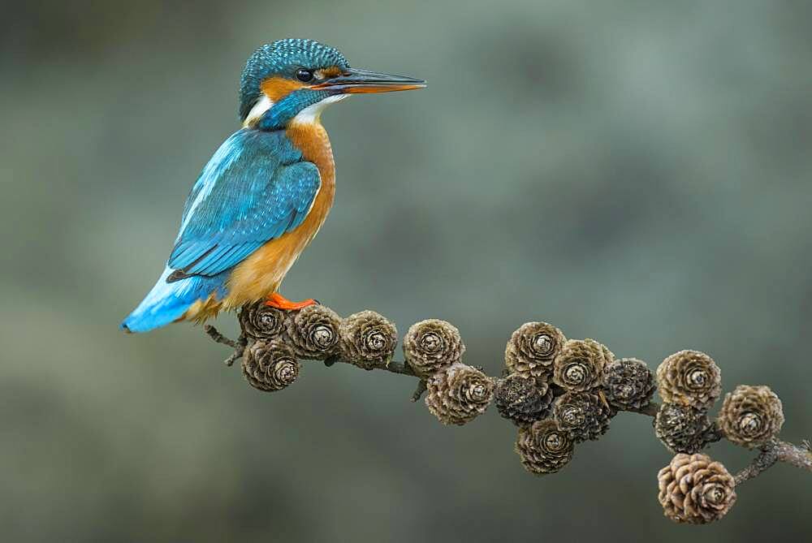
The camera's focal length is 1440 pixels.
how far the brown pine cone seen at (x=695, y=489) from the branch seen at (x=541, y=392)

Best guess: 2.8 inches.

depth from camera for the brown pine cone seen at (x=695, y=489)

Around 19.9 inches.

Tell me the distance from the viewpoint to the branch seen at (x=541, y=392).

Depth: 21.5 inches.

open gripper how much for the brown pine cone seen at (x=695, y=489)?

Looks like 1.1 inches.

